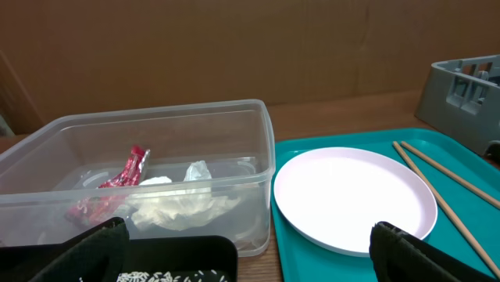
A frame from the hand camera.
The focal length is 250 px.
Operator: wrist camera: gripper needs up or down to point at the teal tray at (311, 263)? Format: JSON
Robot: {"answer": "down"}
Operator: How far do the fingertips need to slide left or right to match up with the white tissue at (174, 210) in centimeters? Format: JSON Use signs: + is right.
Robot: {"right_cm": -7.2}
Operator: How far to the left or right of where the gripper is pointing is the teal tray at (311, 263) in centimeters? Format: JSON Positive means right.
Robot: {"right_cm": 6.3}
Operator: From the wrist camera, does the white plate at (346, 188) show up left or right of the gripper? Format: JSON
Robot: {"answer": "right"}
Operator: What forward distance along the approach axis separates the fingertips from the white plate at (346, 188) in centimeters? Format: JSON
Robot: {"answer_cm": 20.9}
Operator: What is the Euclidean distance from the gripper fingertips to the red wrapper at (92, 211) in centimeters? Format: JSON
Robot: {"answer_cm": 20.7}
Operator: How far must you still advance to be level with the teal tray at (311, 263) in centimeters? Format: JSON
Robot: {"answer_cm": 10.8}
